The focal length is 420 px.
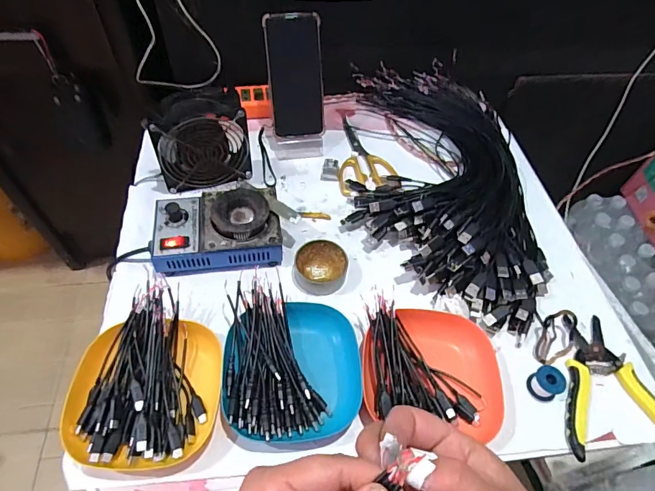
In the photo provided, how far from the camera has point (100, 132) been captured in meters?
0.71

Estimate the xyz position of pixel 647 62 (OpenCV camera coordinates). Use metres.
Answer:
(0.544, -0.311, 0.721)

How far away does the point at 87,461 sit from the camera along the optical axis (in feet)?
1.21

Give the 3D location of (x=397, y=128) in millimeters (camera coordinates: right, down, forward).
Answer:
(115, -193, 694)

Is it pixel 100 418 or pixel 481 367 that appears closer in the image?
pixel 100 418

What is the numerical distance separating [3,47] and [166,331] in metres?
0.57

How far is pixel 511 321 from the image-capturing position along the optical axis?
0.49 m

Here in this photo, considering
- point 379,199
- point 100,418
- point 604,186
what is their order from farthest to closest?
point 604,186, point 379,199, point 100,418

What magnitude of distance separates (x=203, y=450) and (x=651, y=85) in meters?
0.93

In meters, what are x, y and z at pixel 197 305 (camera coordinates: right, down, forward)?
(-0.150, 0.069, 0.486)

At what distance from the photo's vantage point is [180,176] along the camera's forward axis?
56.6 centimetres

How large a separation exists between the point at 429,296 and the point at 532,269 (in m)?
0.12

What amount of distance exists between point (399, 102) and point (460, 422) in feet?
1.68

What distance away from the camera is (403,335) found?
1.500 ft

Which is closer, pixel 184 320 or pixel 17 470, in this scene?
pixel 184 320

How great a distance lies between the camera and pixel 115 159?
0.76 m

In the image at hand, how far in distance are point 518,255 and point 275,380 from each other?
31.7 cm

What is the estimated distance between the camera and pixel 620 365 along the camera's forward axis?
1.516 ft

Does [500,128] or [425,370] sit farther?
[500,128]

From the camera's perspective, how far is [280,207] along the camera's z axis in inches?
20.68

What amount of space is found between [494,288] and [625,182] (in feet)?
2.47

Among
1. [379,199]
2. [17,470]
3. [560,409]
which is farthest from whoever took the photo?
[17,470]

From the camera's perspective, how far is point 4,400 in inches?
36.57
